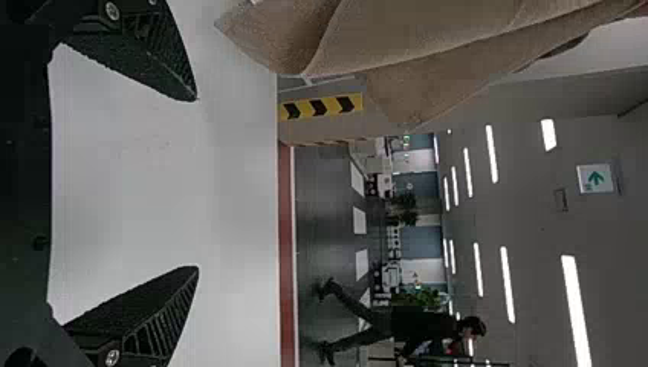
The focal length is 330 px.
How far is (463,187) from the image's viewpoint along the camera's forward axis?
8.841 m

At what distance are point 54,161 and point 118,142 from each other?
55 millimetres

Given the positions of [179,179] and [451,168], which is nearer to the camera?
[179,179]

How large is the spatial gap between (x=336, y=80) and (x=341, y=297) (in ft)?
10.040

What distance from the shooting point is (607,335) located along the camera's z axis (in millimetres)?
2955

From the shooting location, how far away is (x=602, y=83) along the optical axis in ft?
6.649

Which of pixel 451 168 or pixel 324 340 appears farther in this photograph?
pixel 451 168

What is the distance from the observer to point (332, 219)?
4740 mm

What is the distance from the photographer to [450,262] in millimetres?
9059

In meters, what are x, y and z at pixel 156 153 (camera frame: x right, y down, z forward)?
(-0.160, -0.026, 0.306)

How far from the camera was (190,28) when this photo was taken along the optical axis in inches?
14.64

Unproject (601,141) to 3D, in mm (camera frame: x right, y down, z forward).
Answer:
(2329, -347, 2810)

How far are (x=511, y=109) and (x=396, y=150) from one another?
22.676ft

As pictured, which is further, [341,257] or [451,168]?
[451,168]

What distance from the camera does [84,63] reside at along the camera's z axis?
0.787 ft

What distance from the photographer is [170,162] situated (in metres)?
0.325

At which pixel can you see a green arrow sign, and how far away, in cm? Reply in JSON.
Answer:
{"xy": [596, 179], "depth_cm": 262.6}

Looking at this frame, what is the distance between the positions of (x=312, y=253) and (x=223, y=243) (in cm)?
332.0
